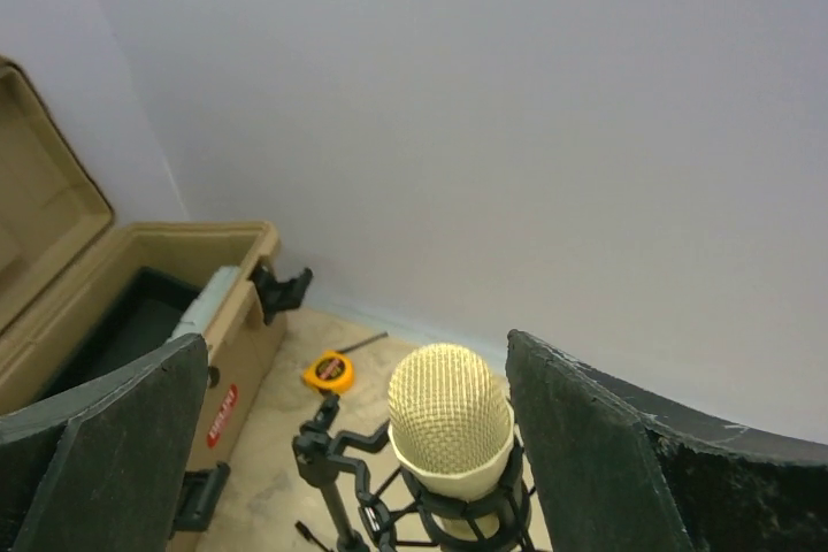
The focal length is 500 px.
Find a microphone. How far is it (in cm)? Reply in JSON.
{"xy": [452, 419], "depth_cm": 17.8}
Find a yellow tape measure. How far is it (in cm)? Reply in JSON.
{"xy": [327, 376], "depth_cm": 63.8}
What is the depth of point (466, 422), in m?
0.18
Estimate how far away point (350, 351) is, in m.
0.69
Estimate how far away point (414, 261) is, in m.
0.64
